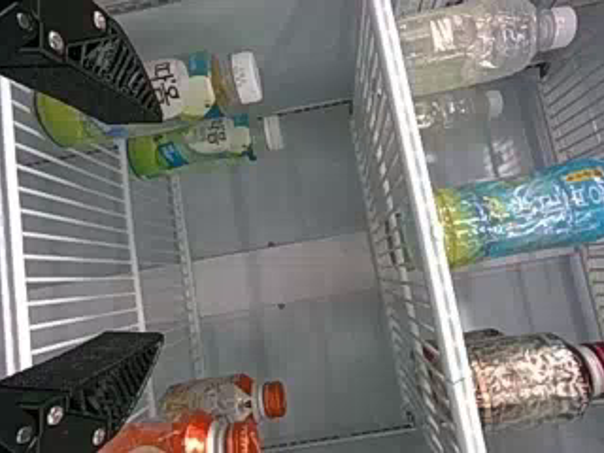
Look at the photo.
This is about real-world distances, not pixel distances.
direct distance the point at (x=251, y=278)–the point at (x=538, y=50):
44.3 centimeters
depth to the point at (x=301, y=382):
59.1 centimeters
lens-to-point at (x=297, y=342) distance:
59.6 centimeters
